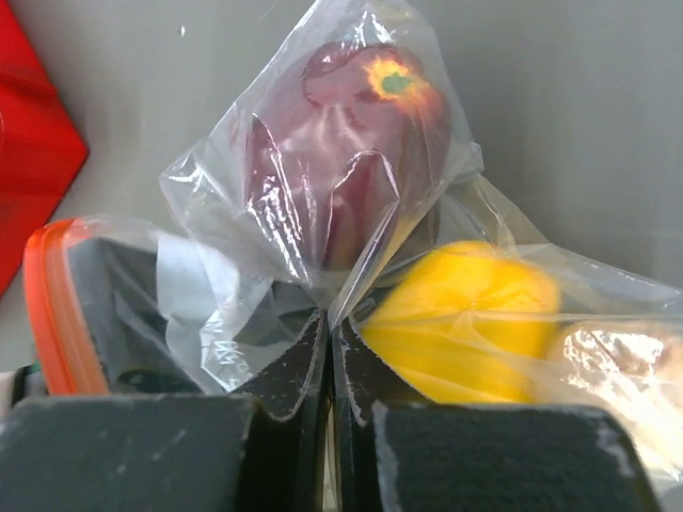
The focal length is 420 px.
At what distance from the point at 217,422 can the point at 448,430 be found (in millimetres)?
18

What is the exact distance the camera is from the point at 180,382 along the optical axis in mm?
145

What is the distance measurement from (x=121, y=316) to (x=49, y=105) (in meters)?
0.286

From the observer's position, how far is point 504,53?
0.182 m

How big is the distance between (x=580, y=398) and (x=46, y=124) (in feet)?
1.250

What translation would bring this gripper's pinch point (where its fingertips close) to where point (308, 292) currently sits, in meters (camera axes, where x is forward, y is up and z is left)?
(0.003, 0.008, 0.008)

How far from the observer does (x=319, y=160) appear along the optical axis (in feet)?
0.527

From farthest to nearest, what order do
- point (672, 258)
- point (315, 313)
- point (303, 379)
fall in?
1. point (672, 258)
2. point (315, 313)
3. point (303, 379)

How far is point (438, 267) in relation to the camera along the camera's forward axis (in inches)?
7.12

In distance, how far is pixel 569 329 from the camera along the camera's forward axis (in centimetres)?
17.2

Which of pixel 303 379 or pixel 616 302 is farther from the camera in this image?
pixel 616 302

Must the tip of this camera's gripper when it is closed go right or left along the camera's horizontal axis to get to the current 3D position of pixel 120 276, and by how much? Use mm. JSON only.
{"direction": "left", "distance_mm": 67}

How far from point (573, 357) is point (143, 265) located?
6.77 inches

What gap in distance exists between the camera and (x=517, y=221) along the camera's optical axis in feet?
0.600

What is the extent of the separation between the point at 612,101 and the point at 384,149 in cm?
9.4

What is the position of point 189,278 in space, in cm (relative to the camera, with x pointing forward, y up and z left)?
(14.5, -0.7, 5.3)

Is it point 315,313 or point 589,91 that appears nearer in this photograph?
point 315,313

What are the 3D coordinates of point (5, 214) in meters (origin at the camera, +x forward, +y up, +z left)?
(0.320, 0.035, 0.260)

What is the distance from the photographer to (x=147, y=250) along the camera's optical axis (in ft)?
0.459

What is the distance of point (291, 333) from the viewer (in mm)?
158

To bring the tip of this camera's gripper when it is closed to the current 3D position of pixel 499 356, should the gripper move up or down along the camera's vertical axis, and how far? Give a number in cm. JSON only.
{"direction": "down", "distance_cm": 2.0}

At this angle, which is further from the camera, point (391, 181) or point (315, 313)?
point (391, 181)

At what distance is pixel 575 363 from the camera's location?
0.175 metres

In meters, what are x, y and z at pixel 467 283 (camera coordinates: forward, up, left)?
(0.177, -0.010, -0.054)

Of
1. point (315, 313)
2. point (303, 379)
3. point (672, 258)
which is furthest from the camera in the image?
point (672, 258)

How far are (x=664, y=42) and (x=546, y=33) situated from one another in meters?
0.042

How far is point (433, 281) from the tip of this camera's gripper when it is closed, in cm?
5.4
